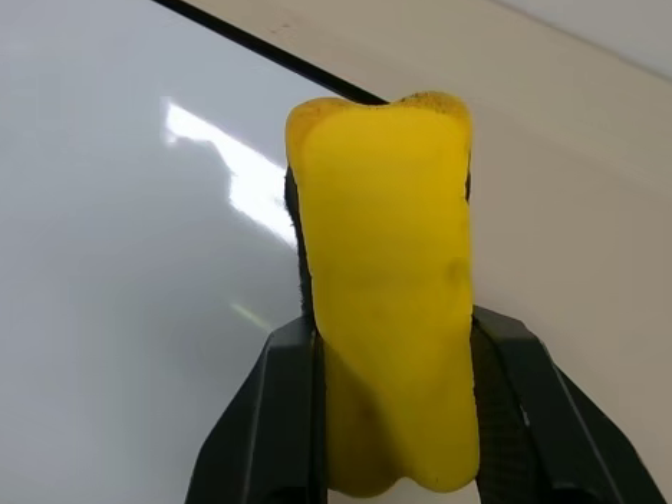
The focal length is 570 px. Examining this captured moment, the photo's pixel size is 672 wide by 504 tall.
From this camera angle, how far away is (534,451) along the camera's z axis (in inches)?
2.54

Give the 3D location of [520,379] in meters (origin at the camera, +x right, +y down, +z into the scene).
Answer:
(0.023, 0.016, 0.070)

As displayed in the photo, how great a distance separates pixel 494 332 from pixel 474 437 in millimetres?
16

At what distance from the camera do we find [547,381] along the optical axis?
0.230 feet

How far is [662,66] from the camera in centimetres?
22.2

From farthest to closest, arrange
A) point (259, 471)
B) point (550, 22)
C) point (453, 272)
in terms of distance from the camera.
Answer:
point (550, 22) > point (453, 272) > point (259, 471)

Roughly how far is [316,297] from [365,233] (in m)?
0.01

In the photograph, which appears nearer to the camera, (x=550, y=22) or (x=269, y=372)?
(x=269, y=372)

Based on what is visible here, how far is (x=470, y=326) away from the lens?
0.274 feet

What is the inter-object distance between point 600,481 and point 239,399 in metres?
0.04

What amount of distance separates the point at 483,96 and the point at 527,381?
0.576 feet

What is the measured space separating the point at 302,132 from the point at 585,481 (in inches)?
2.32

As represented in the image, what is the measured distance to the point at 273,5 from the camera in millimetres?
227

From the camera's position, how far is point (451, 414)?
0.262 feet

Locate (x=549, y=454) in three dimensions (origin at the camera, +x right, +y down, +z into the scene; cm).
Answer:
(2.5, 2.3, 6.4)

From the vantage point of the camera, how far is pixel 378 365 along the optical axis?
0.262 feet

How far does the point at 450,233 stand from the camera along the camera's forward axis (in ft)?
0.27

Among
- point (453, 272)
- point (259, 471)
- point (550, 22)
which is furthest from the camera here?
point (550, 22)

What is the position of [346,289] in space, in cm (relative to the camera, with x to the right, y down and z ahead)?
(0.2, 0.5, 8.1)

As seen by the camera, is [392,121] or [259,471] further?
[392,121]

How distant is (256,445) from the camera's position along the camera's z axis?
0.06m

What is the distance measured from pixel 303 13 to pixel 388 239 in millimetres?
177
